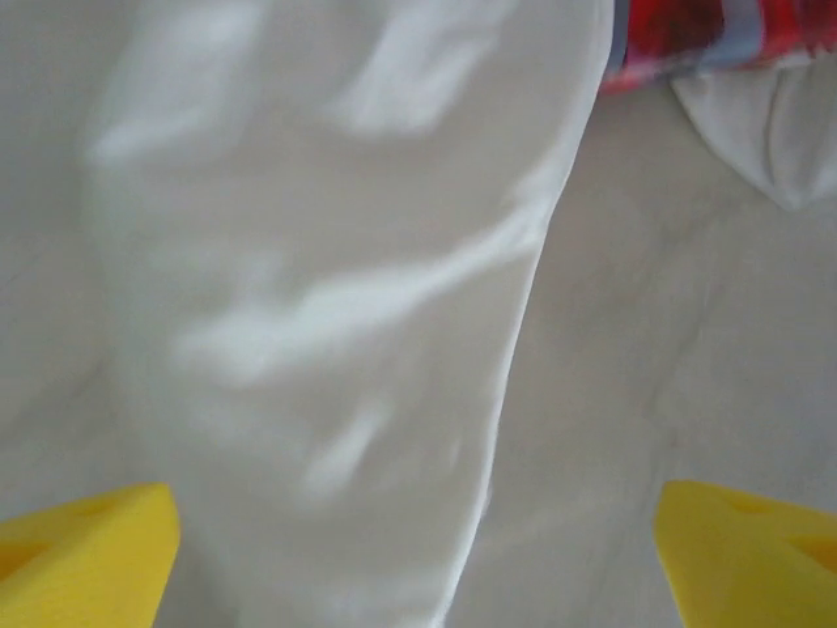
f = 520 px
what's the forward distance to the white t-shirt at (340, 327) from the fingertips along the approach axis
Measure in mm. 94 mm
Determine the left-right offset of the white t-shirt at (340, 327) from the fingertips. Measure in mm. 25 mm to the left
